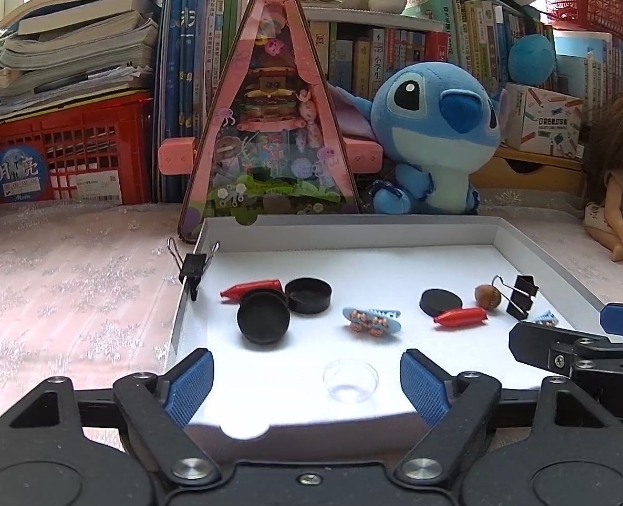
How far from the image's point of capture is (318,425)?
0.496 ft

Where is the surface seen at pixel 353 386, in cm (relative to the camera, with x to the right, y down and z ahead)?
(2.4, 7.6, 21.5)

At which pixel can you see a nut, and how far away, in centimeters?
(486, 295), 28.1 centimeters

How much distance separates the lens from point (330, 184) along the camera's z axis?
0.376 metres

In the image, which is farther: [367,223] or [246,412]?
[367,223]

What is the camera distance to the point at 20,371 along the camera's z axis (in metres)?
0.193

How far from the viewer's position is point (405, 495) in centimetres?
5.3

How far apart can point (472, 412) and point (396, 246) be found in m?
0.304

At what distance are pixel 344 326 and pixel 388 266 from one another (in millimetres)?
99

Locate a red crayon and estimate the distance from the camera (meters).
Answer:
[245, 286], 0.279 meters

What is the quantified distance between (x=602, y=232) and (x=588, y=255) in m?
0.074

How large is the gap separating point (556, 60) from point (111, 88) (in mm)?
642

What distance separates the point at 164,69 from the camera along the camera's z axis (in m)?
0.395

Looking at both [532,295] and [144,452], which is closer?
[144,452]

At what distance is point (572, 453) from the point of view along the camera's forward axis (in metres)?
0.053

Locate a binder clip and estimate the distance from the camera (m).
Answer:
(522, 295), 0.270 m

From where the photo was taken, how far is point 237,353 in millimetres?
232

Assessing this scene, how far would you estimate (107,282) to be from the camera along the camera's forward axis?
11.49 inches

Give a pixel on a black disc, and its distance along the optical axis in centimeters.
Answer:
(439, 301), 28.3 centimeters

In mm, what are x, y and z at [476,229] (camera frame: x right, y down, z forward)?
(171, -25, 380)

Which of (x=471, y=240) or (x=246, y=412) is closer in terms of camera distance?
(x=246, y=412)
